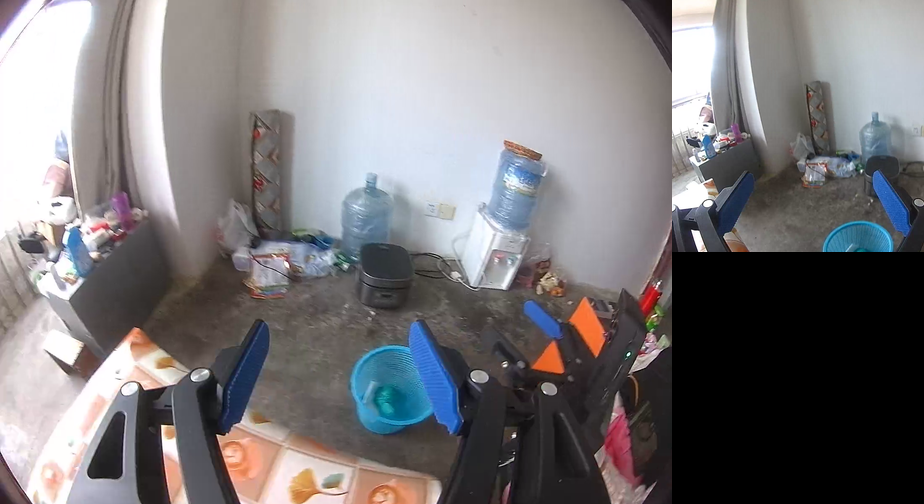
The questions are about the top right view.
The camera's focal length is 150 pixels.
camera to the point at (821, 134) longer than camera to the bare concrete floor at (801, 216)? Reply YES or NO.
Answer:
YES
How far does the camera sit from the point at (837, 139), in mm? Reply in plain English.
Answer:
The depth of the point at (837, 139) is 1521 mm.
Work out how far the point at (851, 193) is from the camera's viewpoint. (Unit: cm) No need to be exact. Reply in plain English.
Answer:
The point at (851, 193) appears at a camera distance of 90 cm.
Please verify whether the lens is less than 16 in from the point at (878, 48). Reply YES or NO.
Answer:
NO
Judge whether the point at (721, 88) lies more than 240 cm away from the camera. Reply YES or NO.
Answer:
NO
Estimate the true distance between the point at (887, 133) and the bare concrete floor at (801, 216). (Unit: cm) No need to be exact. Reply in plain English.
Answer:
The point at (887, 133) and the bare concrete floor at (801, 216) are 88 cm apart.
